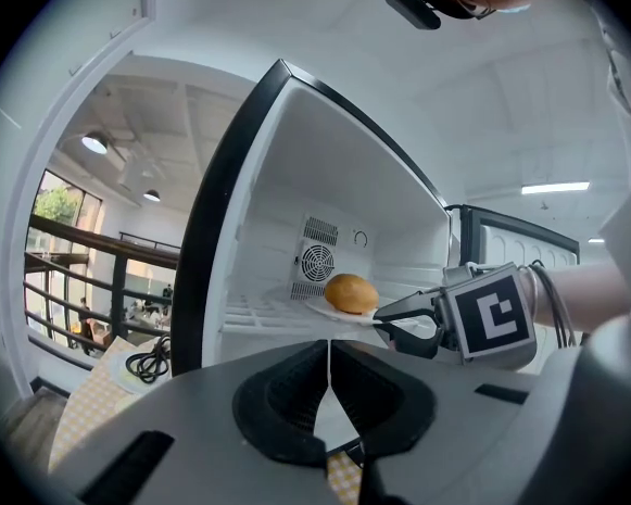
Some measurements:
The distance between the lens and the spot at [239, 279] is 29.6 centimetres.
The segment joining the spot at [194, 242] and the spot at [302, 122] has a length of 17.5 centimetres.
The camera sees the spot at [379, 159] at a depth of 20.1 centimetres.
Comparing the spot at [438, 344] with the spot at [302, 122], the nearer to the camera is the spot at [438, 344].
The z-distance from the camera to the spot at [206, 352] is 9.2 centimetres.
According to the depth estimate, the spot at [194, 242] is 9.0 centimetres from the camera.
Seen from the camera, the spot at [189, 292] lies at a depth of 8.8 centimetres.
